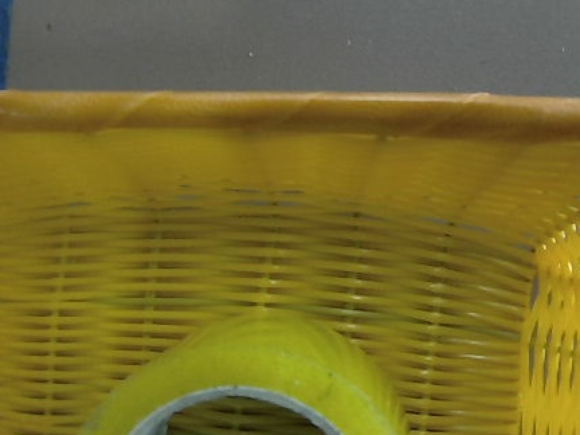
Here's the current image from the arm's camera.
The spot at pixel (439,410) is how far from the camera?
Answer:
22.3 centimeters
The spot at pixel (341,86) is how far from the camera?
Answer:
23.9 centimeters
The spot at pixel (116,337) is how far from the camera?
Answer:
23.7 centimeters
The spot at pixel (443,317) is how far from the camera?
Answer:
22.2 centimeters
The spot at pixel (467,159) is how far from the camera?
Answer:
18.2 centimeters
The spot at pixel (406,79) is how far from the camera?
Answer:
23.5 centimeters
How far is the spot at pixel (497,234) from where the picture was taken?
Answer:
21.7 centimeters
